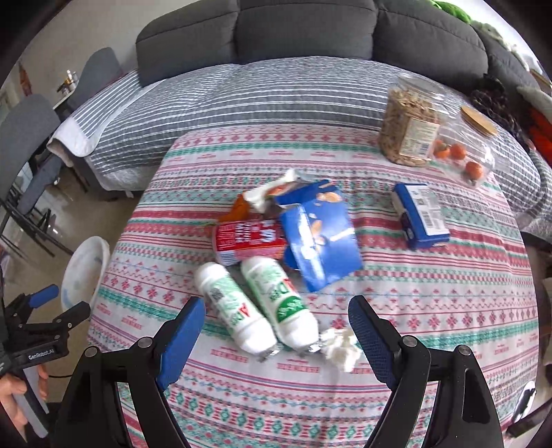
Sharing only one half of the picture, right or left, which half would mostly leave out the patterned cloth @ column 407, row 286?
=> Left.
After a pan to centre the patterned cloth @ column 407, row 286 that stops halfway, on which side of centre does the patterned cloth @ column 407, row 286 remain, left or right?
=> Right.
